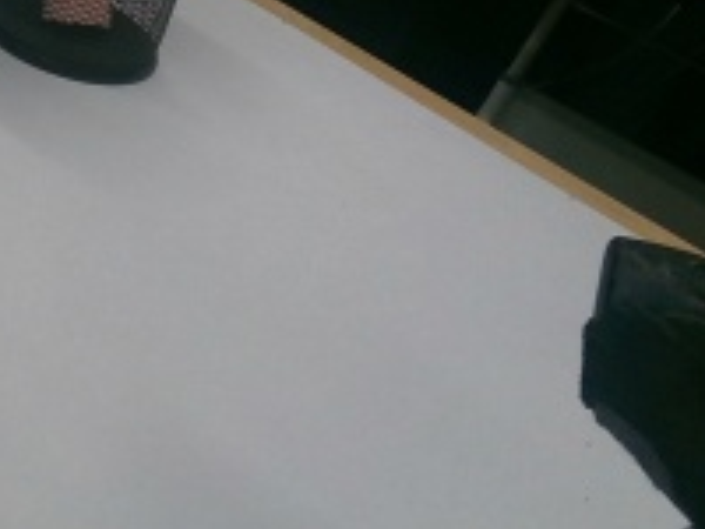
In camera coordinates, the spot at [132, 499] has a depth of 6.7 in.
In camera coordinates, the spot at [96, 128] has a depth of 11.2 in.
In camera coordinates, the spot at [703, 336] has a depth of 3.1 in.
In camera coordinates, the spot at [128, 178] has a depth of 10.5 in.
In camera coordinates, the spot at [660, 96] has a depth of 67.0 in.
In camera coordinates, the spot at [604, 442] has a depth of 10.8 in.
